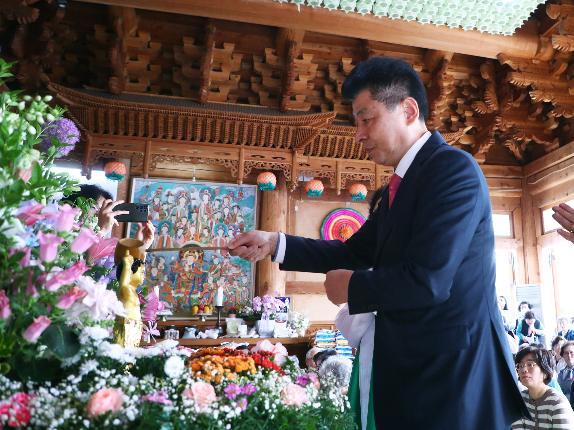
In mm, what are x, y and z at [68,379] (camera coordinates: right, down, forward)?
(-326, 246, 679)

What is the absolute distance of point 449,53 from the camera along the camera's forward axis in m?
5.36

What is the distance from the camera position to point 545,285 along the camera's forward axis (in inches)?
250

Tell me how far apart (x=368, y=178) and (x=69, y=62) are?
386cm

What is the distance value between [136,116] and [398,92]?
14.7 feet

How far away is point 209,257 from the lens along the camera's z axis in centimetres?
586

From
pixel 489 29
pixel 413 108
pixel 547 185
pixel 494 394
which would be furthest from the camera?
pixel 547 185

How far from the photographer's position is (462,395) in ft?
2.95

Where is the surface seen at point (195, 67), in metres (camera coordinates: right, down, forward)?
(-1.08, -1.74, 5.38)

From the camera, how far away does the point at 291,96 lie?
18.7 feet

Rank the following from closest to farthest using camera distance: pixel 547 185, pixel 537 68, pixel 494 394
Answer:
pixel 494 394 < pixel 537 68 < pixel 547 185

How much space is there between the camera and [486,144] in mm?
6253

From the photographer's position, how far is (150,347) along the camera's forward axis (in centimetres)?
82

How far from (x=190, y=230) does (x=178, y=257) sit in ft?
1.21

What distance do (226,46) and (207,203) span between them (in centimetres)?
197

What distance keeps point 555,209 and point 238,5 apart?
11.1 feet

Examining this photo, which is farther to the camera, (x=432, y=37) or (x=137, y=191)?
(x=137, y=191)

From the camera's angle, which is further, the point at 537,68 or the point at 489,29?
the point at 537,68

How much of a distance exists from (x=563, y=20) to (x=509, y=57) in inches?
23.2

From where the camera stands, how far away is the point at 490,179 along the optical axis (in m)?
6.88

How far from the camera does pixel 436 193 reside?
0.97 metres

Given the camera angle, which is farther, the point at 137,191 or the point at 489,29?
the point at 137,191

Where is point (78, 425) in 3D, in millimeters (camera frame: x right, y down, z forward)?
(-279, 282, 608)
